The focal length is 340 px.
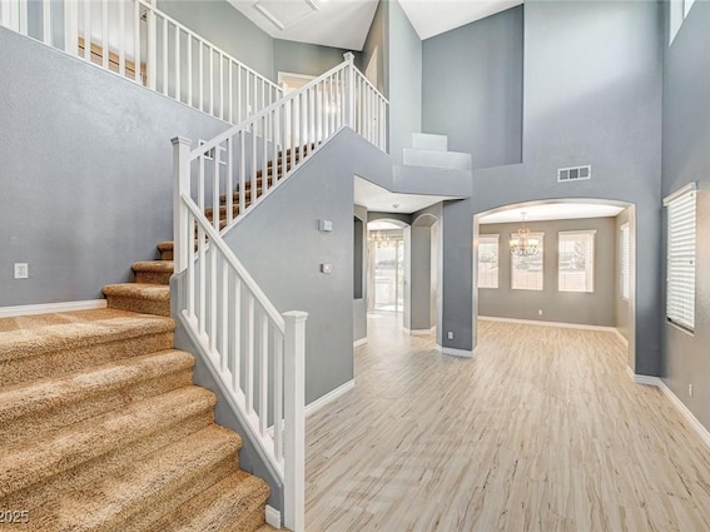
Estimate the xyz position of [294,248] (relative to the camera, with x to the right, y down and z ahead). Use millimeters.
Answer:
(-584, -171, 3321)

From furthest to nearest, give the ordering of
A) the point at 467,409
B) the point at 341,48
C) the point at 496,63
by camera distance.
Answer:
the point at 341,48, the point at 496,63, the point at 467,409

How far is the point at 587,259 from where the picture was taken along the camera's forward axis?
787cm

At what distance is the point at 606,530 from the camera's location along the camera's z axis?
1.97 metres

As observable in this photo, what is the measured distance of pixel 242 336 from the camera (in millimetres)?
2714

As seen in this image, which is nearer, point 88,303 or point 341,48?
point 88,303

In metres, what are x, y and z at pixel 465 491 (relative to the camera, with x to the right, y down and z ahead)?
(0.76, 1.55, 2.32)

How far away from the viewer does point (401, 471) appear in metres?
2.54

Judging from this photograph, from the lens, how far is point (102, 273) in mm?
3162

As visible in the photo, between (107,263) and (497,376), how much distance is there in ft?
15.8

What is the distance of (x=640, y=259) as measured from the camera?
4.46m

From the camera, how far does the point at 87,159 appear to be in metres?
3.06

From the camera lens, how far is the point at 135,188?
11.2 feet

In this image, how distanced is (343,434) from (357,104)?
3.97m

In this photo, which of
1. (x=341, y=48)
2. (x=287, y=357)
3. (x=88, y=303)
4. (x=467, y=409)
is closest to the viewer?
(x=287, y=357)

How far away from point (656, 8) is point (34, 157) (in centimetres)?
717

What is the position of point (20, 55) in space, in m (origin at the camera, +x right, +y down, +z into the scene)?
(-2.59, -1.63, 2.67)

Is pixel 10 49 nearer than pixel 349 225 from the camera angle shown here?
Yes

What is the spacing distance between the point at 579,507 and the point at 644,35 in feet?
18.6

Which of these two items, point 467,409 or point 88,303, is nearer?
point 88,303

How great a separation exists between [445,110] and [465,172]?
1564 millimetres

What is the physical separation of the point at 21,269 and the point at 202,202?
161 cm

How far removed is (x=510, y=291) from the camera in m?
8.81
